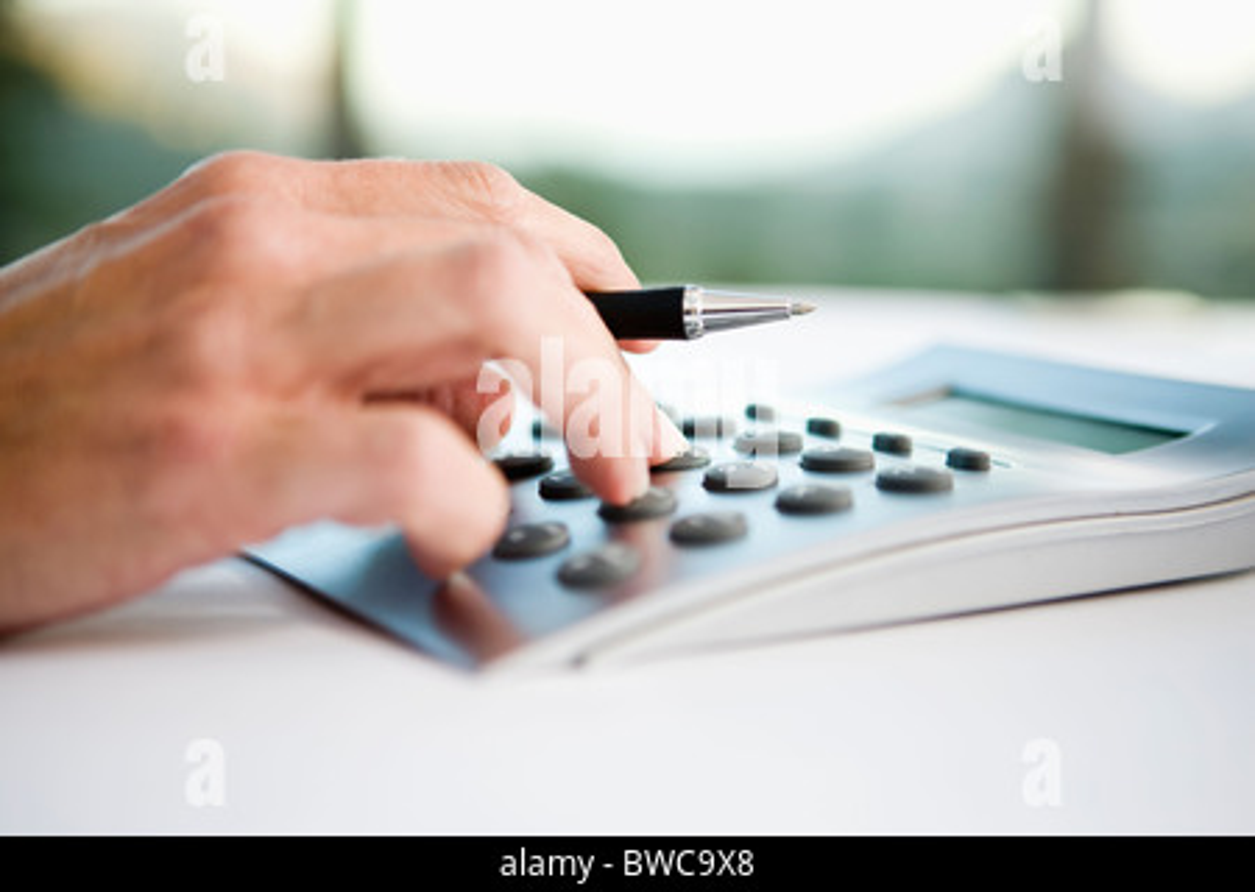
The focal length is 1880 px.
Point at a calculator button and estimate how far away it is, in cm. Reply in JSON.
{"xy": [531, 542], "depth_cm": 33.8}
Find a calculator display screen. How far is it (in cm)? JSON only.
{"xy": [1038, 422], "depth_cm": 44.7}
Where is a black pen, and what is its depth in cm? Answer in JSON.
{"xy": [687, 310], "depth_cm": 38.8}
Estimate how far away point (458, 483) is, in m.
0.325
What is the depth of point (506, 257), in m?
0.334
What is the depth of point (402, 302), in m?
0.328
